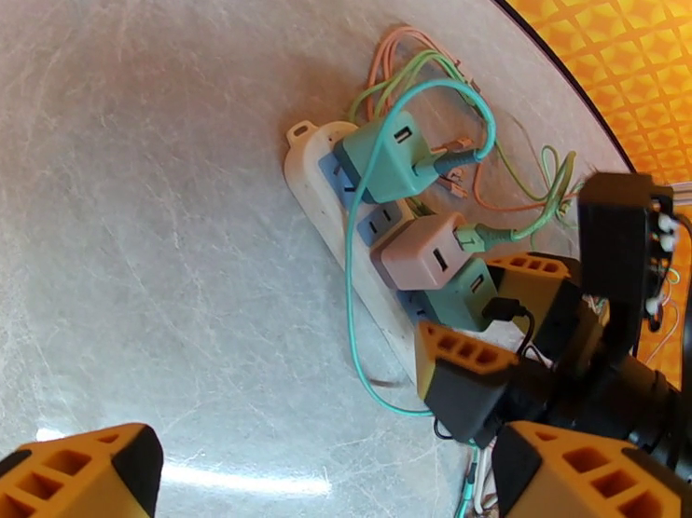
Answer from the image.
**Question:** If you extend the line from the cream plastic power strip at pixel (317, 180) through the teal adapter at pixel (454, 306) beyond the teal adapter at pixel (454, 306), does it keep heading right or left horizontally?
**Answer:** right

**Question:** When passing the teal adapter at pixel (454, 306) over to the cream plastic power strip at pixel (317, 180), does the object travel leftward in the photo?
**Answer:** yes

